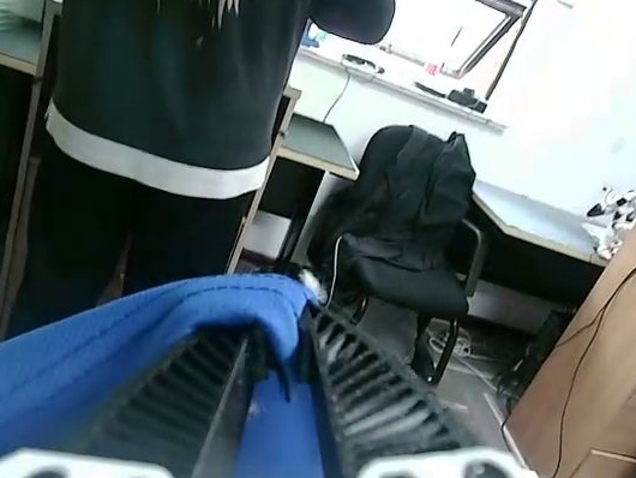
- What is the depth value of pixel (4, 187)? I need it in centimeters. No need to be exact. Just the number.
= 199
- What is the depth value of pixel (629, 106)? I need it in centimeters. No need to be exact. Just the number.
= 233
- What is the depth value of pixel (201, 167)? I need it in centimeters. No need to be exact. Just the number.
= 79
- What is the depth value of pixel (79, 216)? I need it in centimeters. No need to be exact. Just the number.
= 86
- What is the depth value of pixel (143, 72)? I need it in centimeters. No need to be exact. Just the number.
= 71
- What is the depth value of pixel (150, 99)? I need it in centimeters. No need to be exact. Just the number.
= 73
